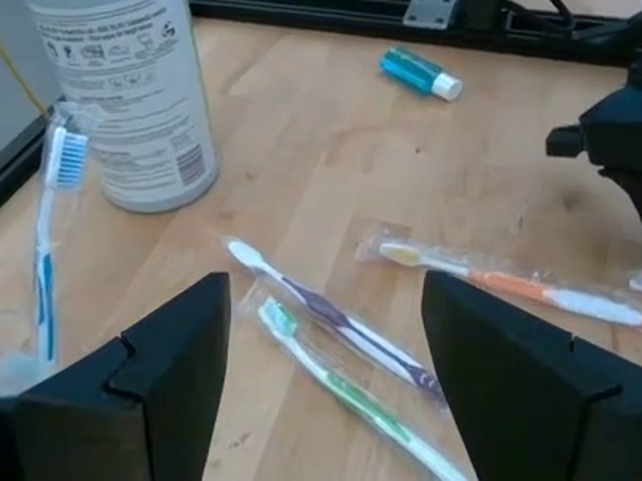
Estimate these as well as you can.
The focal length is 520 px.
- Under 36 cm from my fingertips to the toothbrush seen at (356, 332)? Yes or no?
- yes
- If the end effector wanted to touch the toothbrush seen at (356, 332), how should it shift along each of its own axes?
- The gripper should go 4.1 cm to the right, 14.0 cm down and 19.0 cm forward.
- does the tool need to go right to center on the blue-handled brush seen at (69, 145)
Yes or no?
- no
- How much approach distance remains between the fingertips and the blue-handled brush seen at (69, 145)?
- The blue-handled brush seen at (69, 145): 14.5 cm.
